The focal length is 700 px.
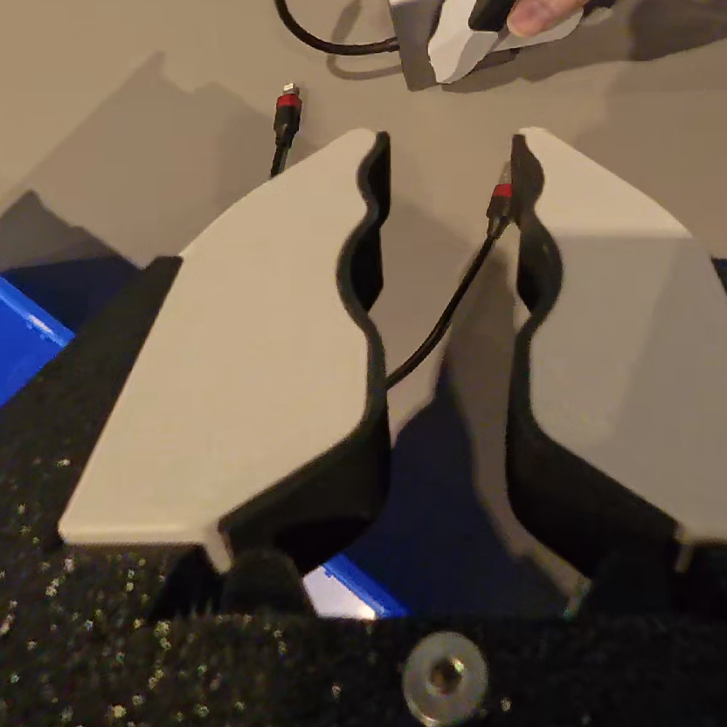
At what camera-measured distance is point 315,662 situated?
5.8 cm

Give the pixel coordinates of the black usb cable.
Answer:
(434, 327)

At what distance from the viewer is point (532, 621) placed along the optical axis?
2.25 inches

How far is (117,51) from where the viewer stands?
1.144ft

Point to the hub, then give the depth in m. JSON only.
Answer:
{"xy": [416, 9], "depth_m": 0.273}

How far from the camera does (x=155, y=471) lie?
7.4cm

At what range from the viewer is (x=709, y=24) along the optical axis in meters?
0.300

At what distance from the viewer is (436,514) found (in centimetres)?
28.9

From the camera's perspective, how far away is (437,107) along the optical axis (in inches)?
12.46
